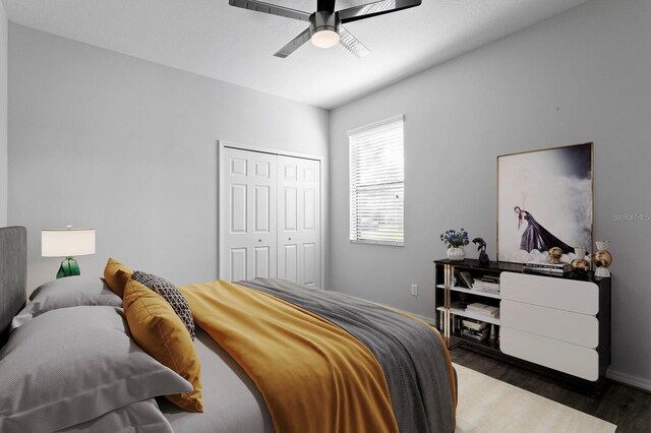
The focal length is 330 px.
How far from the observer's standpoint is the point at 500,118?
3104 millimetres

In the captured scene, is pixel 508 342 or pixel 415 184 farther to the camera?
pixel 415 184

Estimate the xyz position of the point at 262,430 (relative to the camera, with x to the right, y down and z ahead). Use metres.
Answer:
(-0.22, 0.74, 1.13)

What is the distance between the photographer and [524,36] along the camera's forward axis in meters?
2.94

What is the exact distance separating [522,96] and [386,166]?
168 centimetres

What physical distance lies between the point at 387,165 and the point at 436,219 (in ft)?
3.31

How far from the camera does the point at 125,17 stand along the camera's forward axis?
9.01 feet

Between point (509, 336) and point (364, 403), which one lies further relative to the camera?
point (509, 336)

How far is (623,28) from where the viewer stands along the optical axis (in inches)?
95.0

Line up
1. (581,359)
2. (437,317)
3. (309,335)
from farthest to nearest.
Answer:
(437,317), (581,359), (309,335)

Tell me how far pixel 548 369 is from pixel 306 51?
137 inches

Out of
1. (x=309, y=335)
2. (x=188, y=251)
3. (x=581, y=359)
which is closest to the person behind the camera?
(x=309, y=335)

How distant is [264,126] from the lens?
438 cm

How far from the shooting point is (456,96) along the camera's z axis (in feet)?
11.3

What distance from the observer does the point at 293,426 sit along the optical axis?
113 cm

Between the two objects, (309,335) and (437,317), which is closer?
(309,335)

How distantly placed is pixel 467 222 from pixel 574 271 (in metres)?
1.09

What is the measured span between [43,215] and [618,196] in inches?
187

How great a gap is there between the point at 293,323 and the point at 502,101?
9.27 ft

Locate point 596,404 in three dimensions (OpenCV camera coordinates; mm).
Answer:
(1757, 1216, 2125)

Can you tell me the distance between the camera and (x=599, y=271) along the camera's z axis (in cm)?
230

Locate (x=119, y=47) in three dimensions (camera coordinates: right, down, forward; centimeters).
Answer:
(-203, -167, 323)

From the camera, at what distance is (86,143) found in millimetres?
3170
